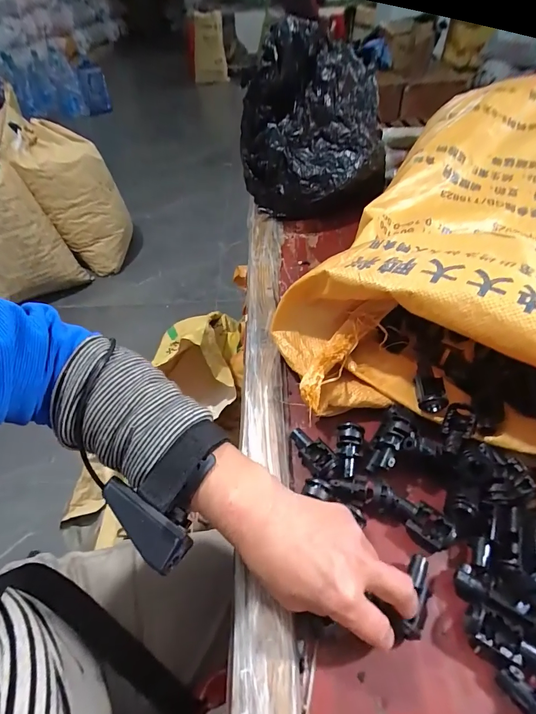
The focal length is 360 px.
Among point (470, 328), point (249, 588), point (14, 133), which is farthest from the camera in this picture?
point (14, 133)

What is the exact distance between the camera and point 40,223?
1.627m

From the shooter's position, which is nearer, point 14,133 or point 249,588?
point 249,588

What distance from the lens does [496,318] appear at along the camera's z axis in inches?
11.01

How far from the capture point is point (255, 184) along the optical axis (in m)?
0.629

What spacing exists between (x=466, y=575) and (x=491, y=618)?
0.028 meters

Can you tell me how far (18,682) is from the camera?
21.8 centimetres

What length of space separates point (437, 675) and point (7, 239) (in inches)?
71.28

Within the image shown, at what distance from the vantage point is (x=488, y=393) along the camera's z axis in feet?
1.196

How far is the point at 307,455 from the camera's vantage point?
344 mm

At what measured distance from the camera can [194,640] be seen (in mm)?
372

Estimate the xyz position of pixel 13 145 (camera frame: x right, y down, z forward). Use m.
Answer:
(-1.076, -0.895, 1.534)

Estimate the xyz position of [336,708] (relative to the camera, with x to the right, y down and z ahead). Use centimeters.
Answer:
(4.5, 22.9, 23.6)

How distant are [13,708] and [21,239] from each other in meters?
1.692

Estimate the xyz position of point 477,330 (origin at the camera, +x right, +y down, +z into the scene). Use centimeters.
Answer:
(16.8, -2.1, 29.1)

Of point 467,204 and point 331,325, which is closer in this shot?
point 331,325

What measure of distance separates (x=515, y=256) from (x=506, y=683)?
1.060 ft

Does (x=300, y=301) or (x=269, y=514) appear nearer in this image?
(x=269, y=514)

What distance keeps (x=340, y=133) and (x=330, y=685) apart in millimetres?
692

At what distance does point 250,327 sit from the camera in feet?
1.515

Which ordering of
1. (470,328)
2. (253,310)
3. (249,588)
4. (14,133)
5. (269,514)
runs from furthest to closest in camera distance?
(14,133) → (253,310) → (470,328) → (249,588) → (269,514)

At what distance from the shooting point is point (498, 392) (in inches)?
14.36

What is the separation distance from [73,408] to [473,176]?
2.016 feet
